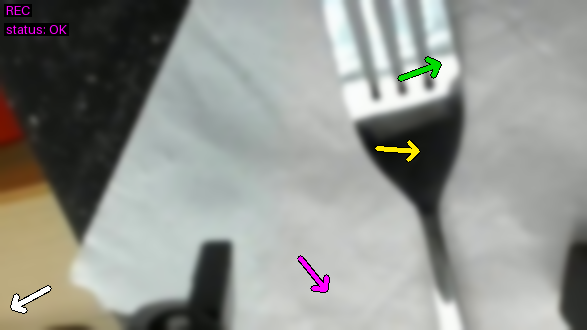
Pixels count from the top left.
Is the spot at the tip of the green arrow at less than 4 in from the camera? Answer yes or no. No
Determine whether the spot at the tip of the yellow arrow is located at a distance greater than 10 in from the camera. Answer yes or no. No
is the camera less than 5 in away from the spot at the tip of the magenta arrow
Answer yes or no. No
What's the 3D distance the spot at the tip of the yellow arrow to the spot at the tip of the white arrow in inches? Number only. 13.4
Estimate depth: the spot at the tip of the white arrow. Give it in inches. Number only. 15.7
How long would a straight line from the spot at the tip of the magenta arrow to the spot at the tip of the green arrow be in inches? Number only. 2.8
